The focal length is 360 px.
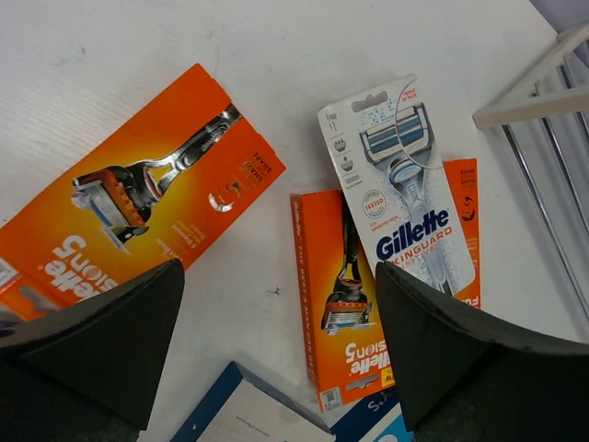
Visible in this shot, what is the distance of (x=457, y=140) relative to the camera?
0.385 metres

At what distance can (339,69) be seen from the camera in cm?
32.1

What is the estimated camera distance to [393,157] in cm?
29.9

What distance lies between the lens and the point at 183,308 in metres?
0.286

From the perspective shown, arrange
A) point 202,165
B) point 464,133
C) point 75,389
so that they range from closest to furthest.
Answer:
point 75,389 < point 202,165 < point 464,133

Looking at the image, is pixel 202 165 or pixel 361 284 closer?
pixel 202 165

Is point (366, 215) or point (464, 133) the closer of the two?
point (366, 215)

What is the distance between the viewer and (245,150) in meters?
0.268

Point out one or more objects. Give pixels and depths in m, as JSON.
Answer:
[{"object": "desk", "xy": [277, 55], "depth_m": 0.298}]

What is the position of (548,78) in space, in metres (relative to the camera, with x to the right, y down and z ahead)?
(0.303, -0.173, 0.423)

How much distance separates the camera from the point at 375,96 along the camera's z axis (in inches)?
11.39

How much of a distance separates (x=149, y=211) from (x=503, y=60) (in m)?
0.408

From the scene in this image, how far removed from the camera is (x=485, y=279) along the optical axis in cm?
42.3

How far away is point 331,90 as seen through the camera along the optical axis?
320 millimetres

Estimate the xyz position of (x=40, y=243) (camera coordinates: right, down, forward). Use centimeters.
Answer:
(-15.7, 1.1, 22.3)

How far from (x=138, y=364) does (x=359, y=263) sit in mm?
237

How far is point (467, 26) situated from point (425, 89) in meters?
0.090

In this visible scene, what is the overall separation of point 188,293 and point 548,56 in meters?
0.455
